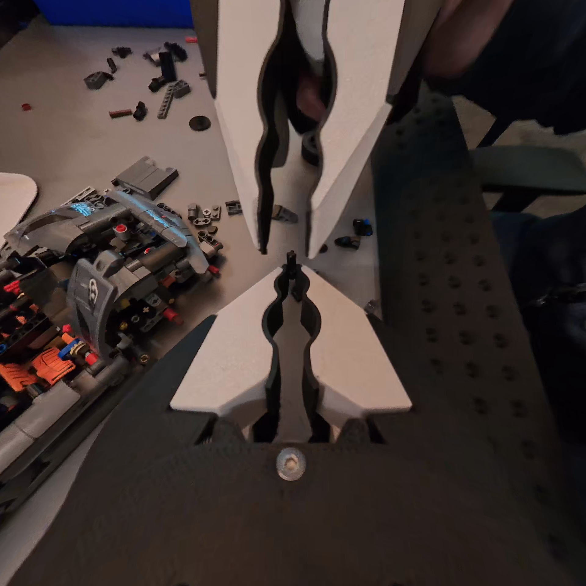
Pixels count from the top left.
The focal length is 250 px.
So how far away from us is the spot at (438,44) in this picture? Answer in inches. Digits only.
6.3
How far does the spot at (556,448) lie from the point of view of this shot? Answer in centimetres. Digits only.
14.6
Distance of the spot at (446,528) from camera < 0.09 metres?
Yes.
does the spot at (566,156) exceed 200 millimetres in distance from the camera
Yes.
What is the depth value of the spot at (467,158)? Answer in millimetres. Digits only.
247
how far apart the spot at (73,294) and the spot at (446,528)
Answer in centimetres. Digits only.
15.1
